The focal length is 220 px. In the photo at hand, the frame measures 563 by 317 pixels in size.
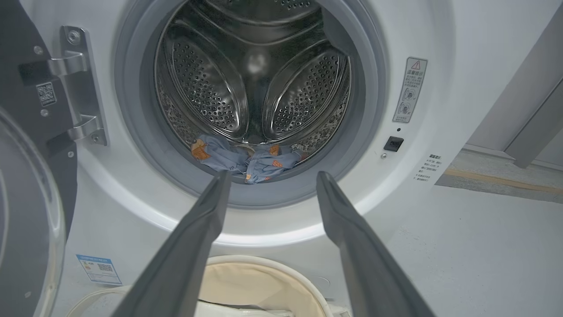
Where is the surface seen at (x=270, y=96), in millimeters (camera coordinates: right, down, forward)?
(-28, -166, 636)

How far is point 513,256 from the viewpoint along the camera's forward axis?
0.80m

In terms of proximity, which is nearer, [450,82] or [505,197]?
[450,82]

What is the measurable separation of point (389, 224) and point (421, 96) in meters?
0.24

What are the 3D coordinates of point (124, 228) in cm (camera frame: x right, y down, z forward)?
(-26.4, 12.9, 36.1)

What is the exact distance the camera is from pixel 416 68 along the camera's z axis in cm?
25.1

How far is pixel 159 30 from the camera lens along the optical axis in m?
0.23

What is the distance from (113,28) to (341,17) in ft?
0.74

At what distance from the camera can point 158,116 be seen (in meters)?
0.32

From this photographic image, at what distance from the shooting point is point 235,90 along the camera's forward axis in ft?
1.99

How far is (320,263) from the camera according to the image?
1.492ft

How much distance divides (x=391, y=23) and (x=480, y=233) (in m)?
1.09

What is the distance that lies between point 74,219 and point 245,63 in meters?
0.48

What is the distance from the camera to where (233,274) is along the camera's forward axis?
1.352 feet

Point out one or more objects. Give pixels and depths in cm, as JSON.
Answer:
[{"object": "clothes", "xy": [265, 165], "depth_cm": 41.6}, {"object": "steel drum", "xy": [256, 105], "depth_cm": 64.1}]

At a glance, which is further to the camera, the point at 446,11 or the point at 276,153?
the point at 276,153

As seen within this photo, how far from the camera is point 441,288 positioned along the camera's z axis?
646mm

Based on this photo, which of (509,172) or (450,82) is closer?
(450,82)
